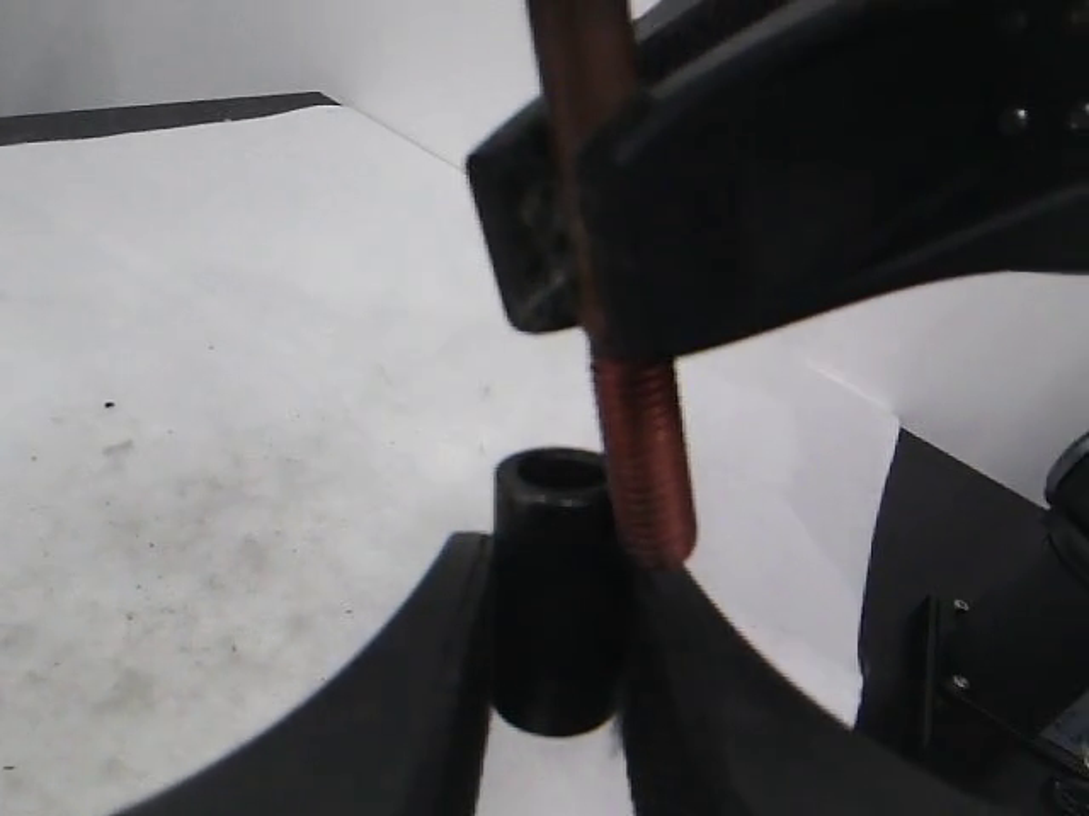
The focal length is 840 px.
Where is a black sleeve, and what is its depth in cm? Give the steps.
Pixel: (557, 587)
Opposite edges: (556, 447), (565, 736)
Apparent size = √((565 − 556)² + (736 − 447)²) = 289 px
True size ≈ 3.8 cm
Distance = focal length × true size ÷ apparent size = 840 × 3.8 ÷ 289 = 11.0 cm
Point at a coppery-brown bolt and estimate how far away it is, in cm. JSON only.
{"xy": [645, 461], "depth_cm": 9.5}
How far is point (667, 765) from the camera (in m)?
0.080
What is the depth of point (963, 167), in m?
0.082
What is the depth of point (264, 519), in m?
0.365
